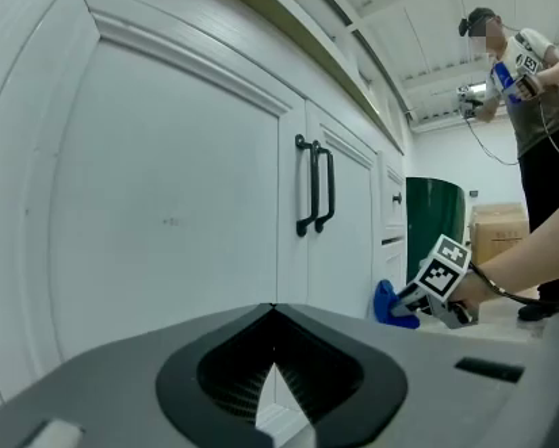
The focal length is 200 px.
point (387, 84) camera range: 2720 millimetres
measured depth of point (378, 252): 456 millimetres
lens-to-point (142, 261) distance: 124 millimetres
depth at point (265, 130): 207 millimetres
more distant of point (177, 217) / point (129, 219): Point (177, 217)
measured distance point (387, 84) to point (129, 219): 3960 millimetres
